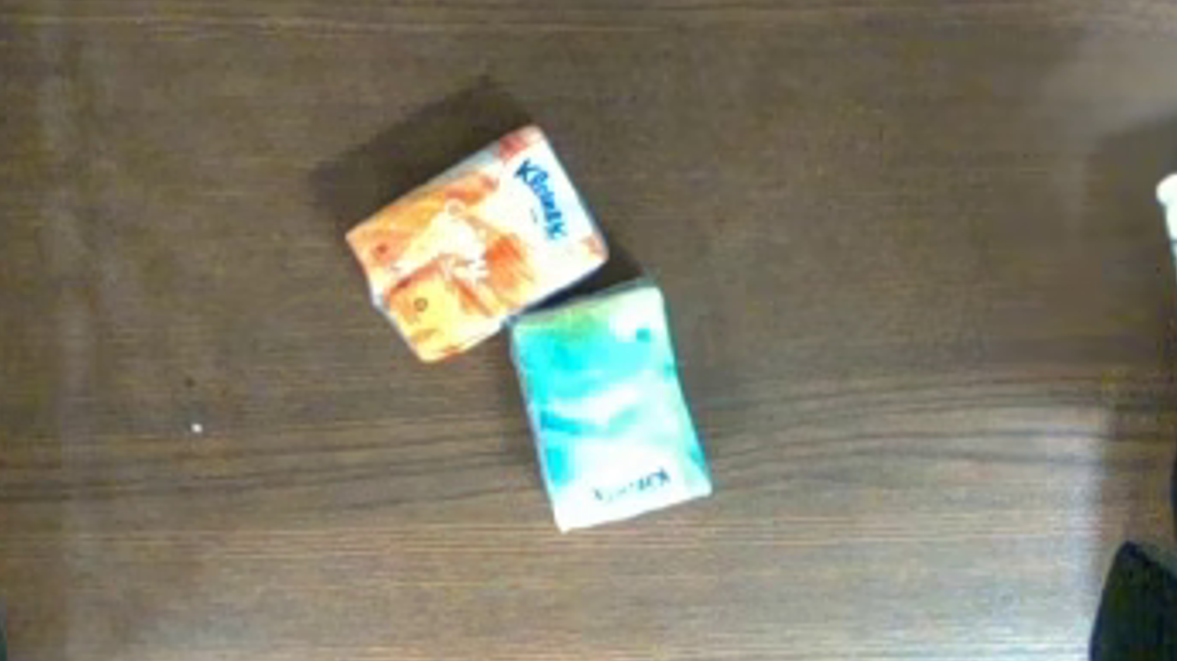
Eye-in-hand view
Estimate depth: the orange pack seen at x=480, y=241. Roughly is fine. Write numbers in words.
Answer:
thirty-seven centimetres
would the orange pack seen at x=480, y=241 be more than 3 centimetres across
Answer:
yes
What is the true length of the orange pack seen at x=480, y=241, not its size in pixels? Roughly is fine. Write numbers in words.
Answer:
seven centimetres
